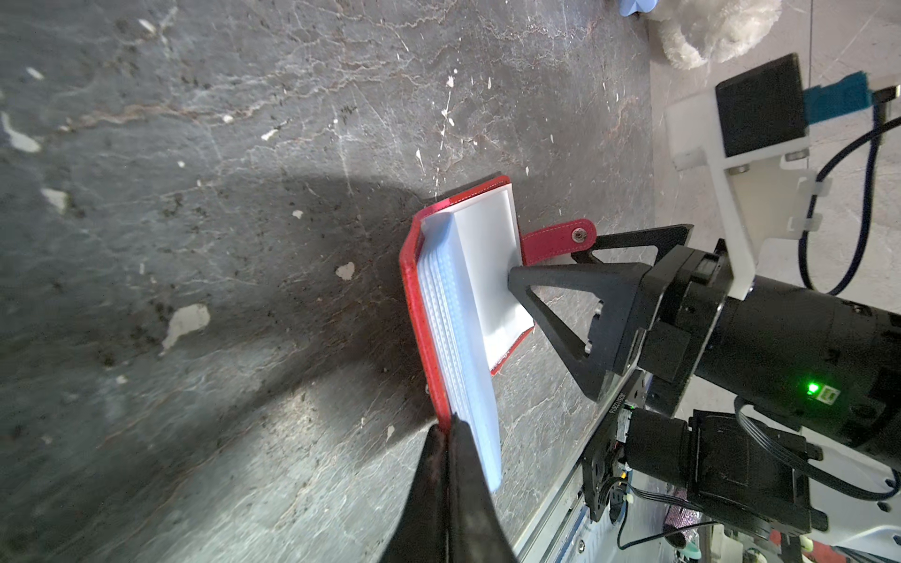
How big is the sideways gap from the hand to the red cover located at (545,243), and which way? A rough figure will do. 7 cm right
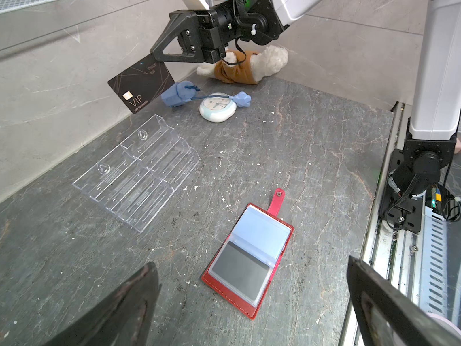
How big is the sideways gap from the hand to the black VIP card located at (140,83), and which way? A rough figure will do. 17 cm left
